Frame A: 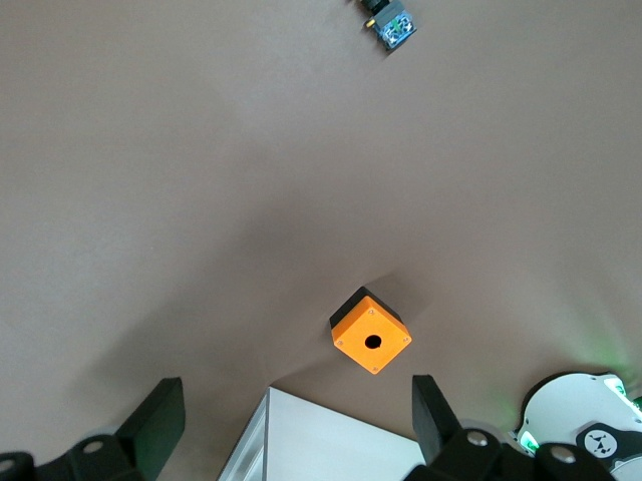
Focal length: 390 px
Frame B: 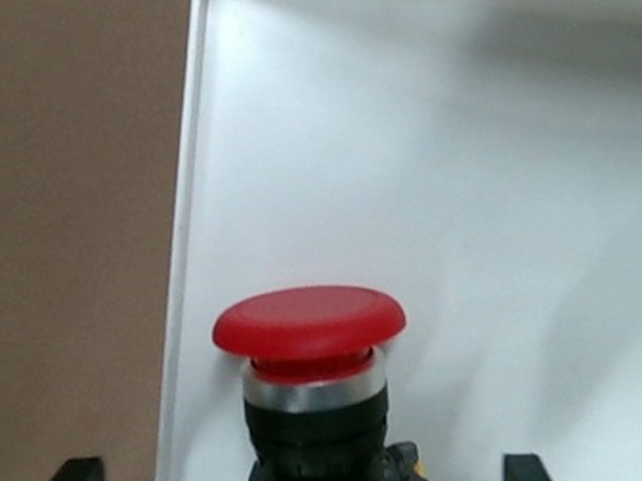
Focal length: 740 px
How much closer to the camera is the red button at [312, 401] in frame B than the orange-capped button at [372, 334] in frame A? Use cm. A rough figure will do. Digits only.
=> 36
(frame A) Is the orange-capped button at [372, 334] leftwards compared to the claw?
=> No
